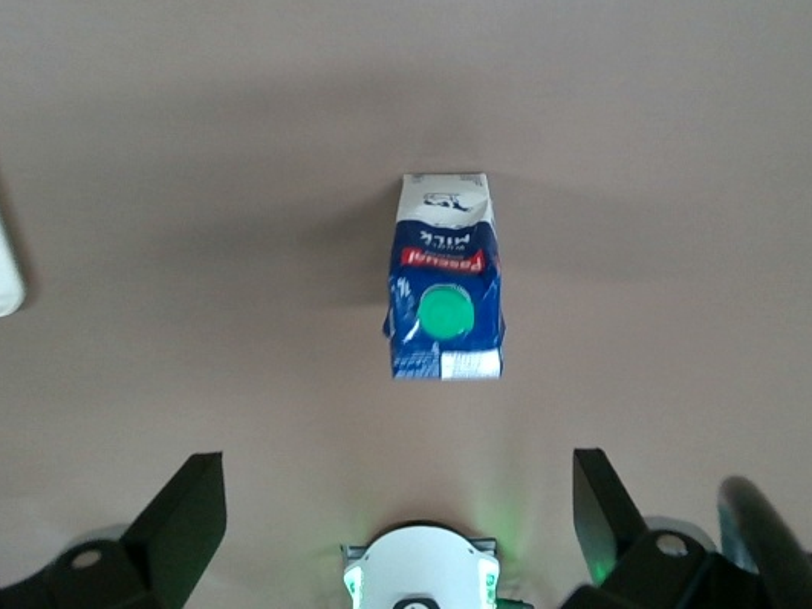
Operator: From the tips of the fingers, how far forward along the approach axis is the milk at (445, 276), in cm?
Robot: 20.9 centimetres
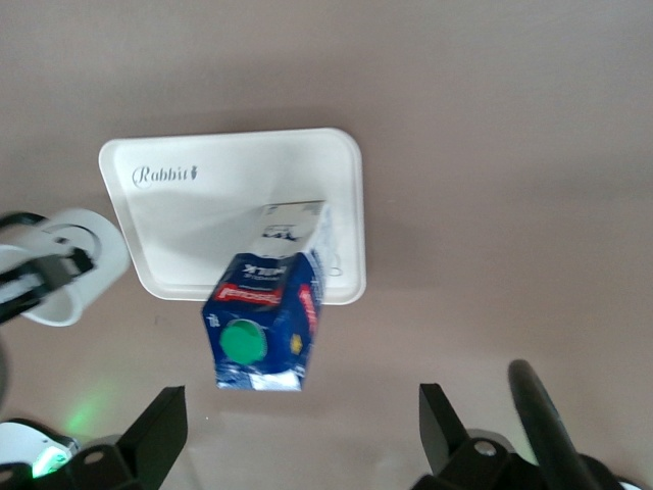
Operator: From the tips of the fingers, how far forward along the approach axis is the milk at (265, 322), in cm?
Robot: 11.5 centimetres
